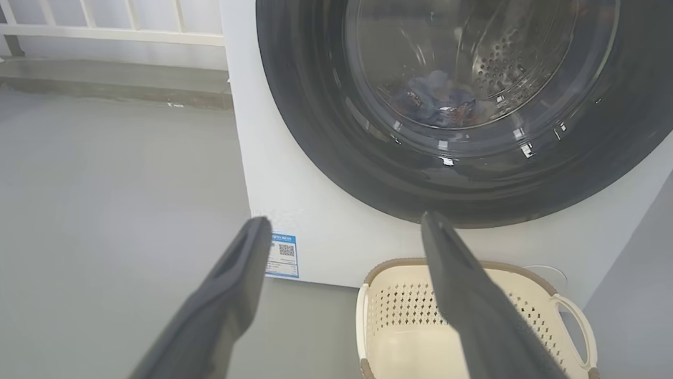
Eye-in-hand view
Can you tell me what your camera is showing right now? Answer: Your gripper is in front of a white front-loading washing machine with a dark round door, with a cream basket below it, a grey floor and a white railing to the left.
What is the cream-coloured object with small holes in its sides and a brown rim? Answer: It is a plastic laundry basket.
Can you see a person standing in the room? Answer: No, nobody is there.
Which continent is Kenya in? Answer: Kenya is in Africa.
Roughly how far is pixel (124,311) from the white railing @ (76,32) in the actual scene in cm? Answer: My estimate is 121.4cm.
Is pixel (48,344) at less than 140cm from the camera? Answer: yep
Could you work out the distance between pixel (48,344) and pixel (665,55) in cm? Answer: roughly 95.7cm
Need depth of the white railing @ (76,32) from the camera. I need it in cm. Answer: Somewhere near 132.6cm.
